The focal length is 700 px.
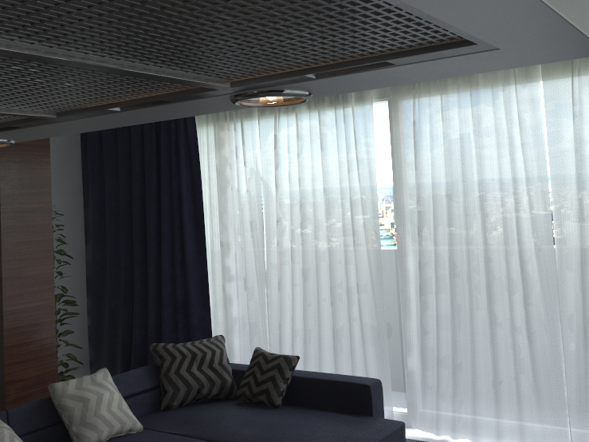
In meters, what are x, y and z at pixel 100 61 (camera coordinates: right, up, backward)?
(-0.09, 0.08, -0.33)

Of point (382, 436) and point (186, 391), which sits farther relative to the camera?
point (186, 391)

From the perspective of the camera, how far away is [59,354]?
6946 mm

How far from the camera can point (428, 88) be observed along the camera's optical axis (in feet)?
16.6

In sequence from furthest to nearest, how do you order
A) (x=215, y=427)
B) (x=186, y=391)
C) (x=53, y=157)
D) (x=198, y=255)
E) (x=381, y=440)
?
(x=53, y=157)
(x=198, y=255)
(x=186, y=391)
(x=215, y=427)
(x=381, y=440)

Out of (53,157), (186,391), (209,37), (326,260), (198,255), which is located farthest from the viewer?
(53,157)

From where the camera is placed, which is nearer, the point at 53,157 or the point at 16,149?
the point at 16,149

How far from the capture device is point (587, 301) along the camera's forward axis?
14.8ft

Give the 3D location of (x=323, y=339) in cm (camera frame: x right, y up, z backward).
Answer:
(24, -94, -575)

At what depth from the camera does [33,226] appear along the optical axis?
216 inches

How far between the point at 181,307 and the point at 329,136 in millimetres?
2152

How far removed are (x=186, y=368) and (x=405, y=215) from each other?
195cm

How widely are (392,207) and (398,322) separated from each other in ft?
2.90

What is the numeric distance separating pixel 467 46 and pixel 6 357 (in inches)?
219

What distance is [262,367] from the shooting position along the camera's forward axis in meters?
5.17

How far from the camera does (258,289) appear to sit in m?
6.09

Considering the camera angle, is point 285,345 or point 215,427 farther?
point 285,345

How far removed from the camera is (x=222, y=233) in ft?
20.5

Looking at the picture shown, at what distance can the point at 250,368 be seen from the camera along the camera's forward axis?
5236mm

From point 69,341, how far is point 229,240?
2059 millimetres

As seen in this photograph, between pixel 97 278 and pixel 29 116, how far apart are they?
6.89 m

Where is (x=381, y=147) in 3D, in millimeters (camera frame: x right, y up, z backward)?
(681, 578, -5487)

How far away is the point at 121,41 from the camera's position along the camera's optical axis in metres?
0.30
